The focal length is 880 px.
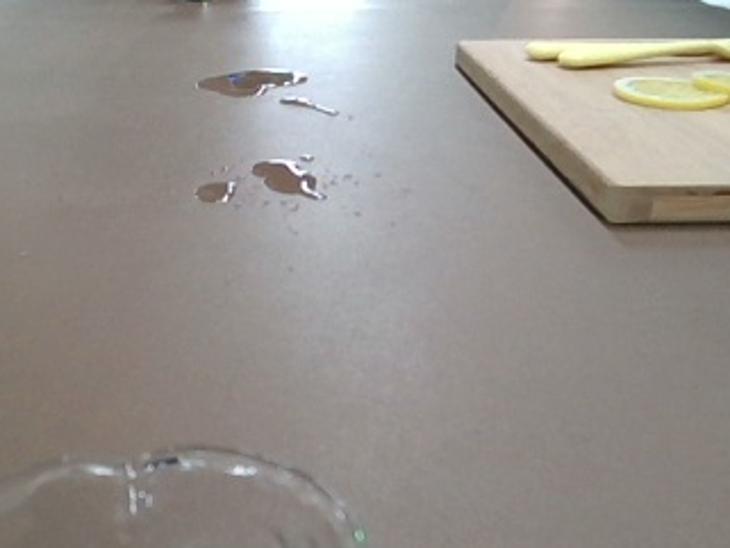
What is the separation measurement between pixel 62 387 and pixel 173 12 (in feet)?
2.38

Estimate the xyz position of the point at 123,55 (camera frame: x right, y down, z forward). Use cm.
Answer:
(-19.0, -17.2, 67.9)

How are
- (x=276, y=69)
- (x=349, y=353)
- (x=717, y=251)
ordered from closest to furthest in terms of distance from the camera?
(x=349, y=353), (x=717, y=251), (x=276, y=69)

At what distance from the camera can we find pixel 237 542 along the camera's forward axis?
160 mm

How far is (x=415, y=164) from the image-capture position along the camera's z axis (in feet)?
1.44

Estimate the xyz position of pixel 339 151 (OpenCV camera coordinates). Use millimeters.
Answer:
(-14, -63, 457)

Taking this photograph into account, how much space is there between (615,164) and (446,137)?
0.12 metres

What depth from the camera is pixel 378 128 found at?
0.50 metres

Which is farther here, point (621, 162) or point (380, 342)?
point (621, 162)

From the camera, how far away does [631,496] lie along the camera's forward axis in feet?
0.69

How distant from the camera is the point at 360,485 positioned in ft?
0.68

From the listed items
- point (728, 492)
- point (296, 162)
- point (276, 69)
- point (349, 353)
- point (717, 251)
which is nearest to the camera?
point (728, 492)

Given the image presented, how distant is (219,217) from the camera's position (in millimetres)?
367

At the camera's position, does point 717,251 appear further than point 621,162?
No

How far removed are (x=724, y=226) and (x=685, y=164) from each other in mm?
33

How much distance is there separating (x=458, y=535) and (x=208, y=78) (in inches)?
18.90

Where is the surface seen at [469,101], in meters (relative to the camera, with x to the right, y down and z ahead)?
(0.062, -0.106, 0.559)

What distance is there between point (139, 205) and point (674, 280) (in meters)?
0.21

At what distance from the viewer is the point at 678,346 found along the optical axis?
0.916 feet

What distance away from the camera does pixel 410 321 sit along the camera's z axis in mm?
286

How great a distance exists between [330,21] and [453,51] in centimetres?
17.2

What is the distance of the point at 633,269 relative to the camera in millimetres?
331
